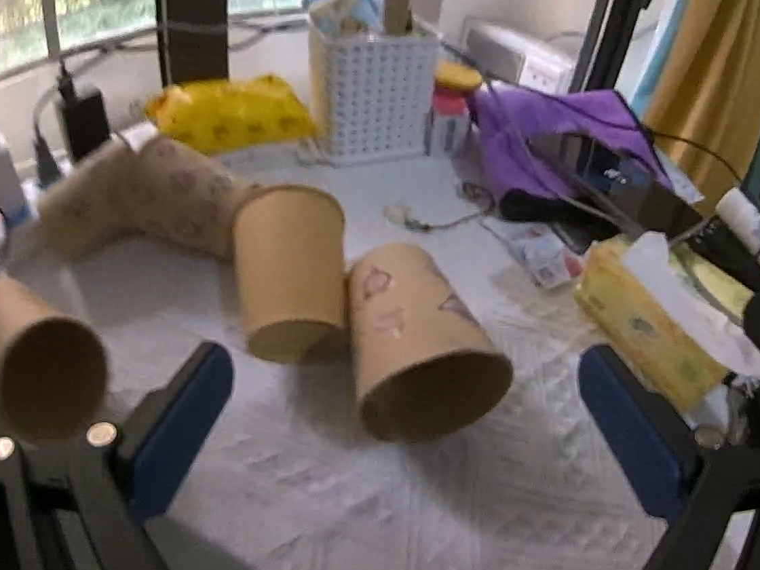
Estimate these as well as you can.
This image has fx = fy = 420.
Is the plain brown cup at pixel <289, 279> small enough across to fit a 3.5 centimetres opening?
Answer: no
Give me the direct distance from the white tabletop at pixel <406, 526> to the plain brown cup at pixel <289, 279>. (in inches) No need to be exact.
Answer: 5 inches
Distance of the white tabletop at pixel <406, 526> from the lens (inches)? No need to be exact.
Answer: 6 inches
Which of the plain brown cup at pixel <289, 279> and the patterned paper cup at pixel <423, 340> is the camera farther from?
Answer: the plain brown cup
